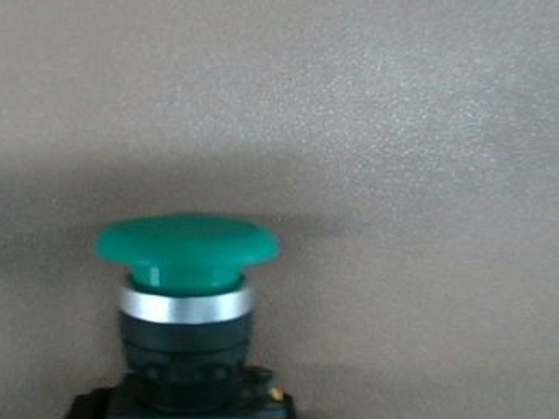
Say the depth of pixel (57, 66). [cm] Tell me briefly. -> 14.9cm, roughly.
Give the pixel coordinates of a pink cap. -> I don't see the pink cap anywhere in the frame.
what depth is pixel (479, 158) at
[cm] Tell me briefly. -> 15.8cm, roughly.
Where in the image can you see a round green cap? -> (186, 248)
